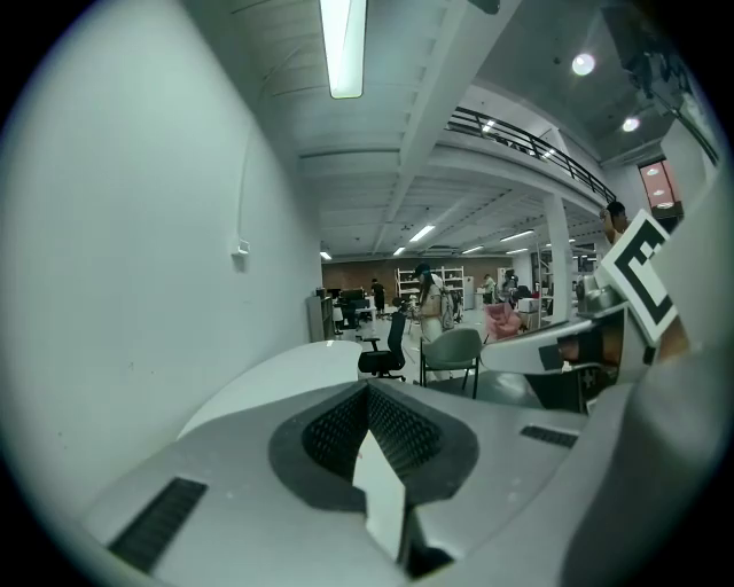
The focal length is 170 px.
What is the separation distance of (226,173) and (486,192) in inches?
138.62

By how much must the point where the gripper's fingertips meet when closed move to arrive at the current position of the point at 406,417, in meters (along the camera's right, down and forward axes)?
(0.010, 0.000, -0.044)

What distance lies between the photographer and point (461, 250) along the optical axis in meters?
4.584

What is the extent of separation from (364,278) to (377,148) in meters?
3.549

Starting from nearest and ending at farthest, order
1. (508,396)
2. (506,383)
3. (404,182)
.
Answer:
(508,396)
(506,383)
(404,182)

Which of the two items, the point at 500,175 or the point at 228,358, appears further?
the point at 500,175

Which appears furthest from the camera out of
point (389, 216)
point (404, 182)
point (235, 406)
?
point (389, 216)

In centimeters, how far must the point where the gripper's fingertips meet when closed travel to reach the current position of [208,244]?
76.3

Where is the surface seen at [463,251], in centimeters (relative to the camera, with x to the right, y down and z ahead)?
(284.3, -128.1, 457.3)

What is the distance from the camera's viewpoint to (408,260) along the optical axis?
16.001 feet

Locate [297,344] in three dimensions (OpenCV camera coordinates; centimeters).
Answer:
(-58.4, 41.9, 139.8)

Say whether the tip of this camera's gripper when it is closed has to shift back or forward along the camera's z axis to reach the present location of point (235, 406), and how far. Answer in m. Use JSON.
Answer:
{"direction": "forward", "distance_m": 0.318}

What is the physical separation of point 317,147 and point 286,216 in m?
0.845

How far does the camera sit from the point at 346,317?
13.192 ft

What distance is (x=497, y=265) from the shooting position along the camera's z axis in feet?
15.086

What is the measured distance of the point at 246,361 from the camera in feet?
2.285

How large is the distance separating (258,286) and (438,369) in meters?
1.428

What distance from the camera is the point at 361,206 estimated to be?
2931 millimetres

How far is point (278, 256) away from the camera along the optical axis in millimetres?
1137

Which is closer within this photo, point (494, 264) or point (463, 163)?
point (463, 163)

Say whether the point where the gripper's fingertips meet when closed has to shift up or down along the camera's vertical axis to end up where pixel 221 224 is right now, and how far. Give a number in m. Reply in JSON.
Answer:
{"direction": "up", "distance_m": 0.354}

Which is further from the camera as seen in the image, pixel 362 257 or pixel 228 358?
pixel 362 257

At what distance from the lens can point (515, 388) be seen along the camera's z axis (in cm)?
135.1

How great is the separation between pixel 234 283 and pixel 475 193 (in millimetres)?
3533

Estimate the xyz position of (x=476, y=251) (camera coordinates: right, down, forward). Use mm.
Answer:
(3302, -1317, 4595)

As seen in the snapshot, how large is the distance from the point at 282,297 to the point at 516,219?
5.378 meters

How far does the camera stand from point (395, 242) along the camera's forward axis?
455.8 centimetres
